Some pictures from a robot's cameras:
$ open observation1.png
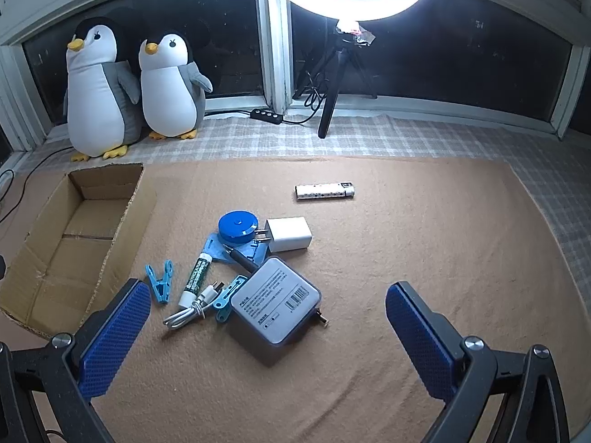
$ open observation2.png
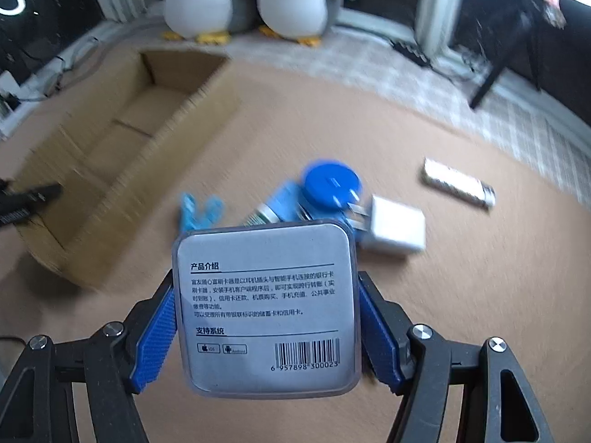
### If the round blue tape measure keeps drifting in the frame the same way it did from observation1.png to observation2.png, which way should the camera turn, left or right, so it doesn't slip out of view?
Right

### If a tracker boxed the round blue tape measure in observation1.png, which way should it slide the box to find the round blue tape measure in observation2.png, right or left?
Right

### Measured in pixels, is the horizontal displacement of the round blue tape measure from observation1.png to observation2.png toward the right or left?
Right

